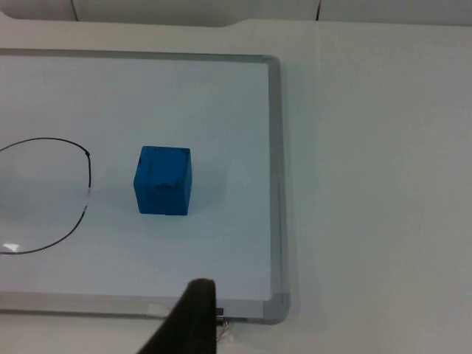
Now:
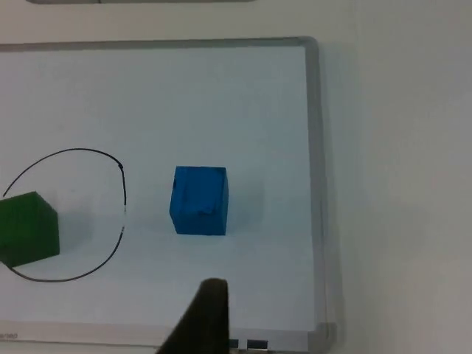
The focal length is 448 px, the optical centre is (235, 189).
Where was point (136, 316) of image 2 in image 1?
[92, 286]
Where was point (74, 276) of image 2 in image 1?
[32, 249]
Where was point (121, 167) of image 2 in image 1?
[88, 154]
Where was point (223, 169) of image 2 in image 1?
[188, 150]
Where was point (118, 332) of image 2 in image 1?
[72, 302]
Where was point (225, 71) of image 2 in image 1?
[194, 80]
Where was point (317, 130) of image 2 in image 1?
[277, 131]
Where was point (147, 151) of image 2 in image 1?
[115, 142]
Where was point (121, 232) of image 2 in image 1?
[83, 211]
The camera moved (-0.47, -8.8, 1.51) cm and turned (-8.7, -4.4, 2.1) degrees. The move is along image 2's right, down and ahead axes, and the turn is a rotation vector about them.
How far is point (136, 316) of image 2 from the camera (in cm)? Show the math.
In image 1: (92, 286)
Lens distortion: small
Corrected for the turn = (92, 286) rotated by (8.7, 4.4, -2.1) degrees = (134, 220)
Disparity in y = 220 - 316 = -96 px
Pixels from centre = 220 - 189 = 31 px
Depth = (focal length * move down - pixels from centre * move ahead) / disparity = (448 * (-8.8) - 31 * 1.51) / (-96) = (-3942.4 - 46.81) / (-96) = -3989.21 / (-96) = 41.6 cm
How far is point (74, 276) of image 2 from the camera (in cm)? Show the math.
In image 1: (32, 249)
Lens distortion: small
Corrected for the turn = (32, 249) rotated by (8.7, 4.4, -2.1) degrees = (75, 186)
Disparity in y = 186 - 276 = -90 px
Pixels from centre = 186 - 189 = -3 px
Depth = (focal length * move down - pixels from centre * move ahead) / disparity = (448 * (-8.8) - (-3) * 1.51) / (-90) = (-3942.4 - (-4.53)) / (-90) = -3937.87 / (-90) = 43.8 cm
